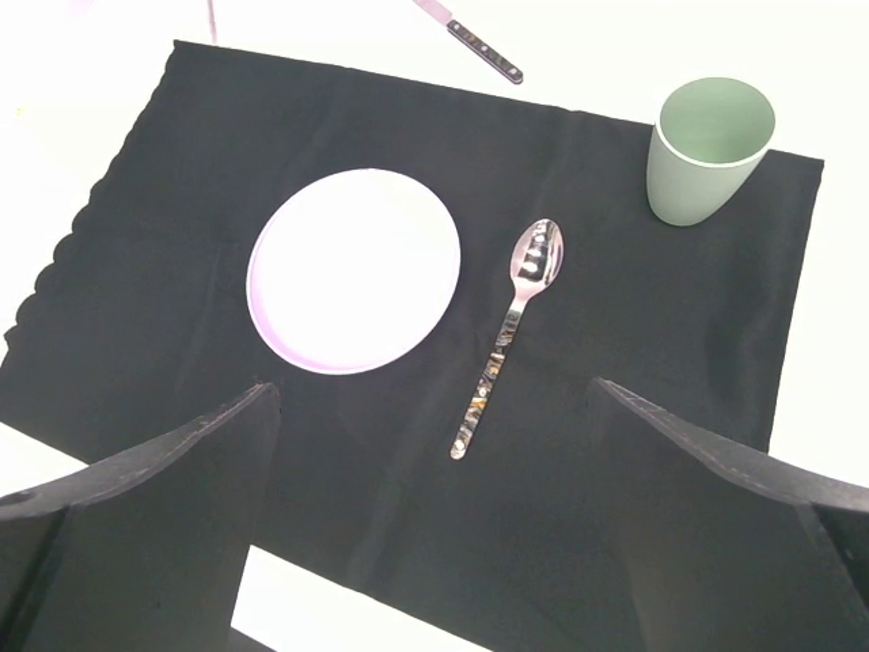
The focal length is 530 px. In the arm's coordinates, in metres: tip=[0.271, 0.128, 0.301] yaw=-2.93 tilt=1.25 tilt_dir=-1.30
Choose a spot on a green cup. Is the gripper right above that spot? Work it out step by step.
Green cup: pixel (706, 148)
Spot straight below the gripper: (503, 481)
Error right in the picture ~ 0.177 m
Error up in the picture ~ 0.246 m
Picture right, in the arm's axes = (cos(yaw), sin(yaw)) = (cos(-2.93), sin(-2.93)) = (-0.978, -0.210)
Picture up, in the arm's axes = (-sin(yaw), cos(yaw)) = (0.210, -0.978)
Move = error right * picture right + error up * picture up = 0.177 * (-0.978, -0.210) + 0.246 * (0.210, -0.978) = (-0.121, -0.278) m
New position = tip + move = (0.271, 0.128) + (-0.121, -0.278) = (0.150, -0.150) m
Distance to move = sqrt((-0.121)**2 + (-0.278)**2) = 0.303 m
Lined up (within 0.02 m)? 0.303 >= 0.02, so no
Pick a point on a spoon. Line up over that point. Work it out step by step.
Spoon: pixel (509, 333)
Spot straight below the gripper: (503, 481)
Error right in the picture ~ 0.011 m
Error up in the picture ~ 0.118 m
Picture right, in the arm's axes = (cos(yaw), sin(yaw)) = (cos(-2.93), sin(-2.93)) = (-0.978, -0.210)
Picture up, in the arm's axes = (-sin(yaw), cos(yaw)) = (0.210, -0.978)
Move = error right * picture right + error up * picture up = 0.011 * (-0.978, -0.210) + 0.118 * (0.210, -0.978) = (0.014, -0.118) m
New position = tip + move = (0.271, 0.128) + (0.014, -0.118) = (0.285, 0.010) m
Distance to move = sqrt(0.014**2 + (-0.118)**2) = 0.119 m
Lined up before the move (within 0.02 m)? 0.119 >= 0.02, so no
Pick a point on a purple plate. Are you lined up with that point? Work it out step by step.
Purple plate: pixel (353, 269)
Spot straight below the gripper: (503, 481)
Error right in the picture ~ -0.129 m
Error up in the picture ~ 0.191 m
Picture right, in the arm's axes = (cos(yaw), sin(yaw)) = (cos(-2.93), sin(-2.93)) = (-0.978, -0.210)
Picture up, in the arm's axes = (-sin(yaw), cos(yaw)) = (0.210, -0.978)
Move = error right * picture right + error up * picture up = -0.129 * (-0.978, -0.210) + 0.191 * (0.210, -0.978) = (0.166, -0.160) m
New position = tip + move = (0.271, 0.128) + (0.166, -0.160) = (0.437, -0.032) m
Distance to move = sqrt(0.166**2 + (-0.160)**2) = 0.231 m
Lined up (within 0.02 m)? 0.231 >= 0.02, so no
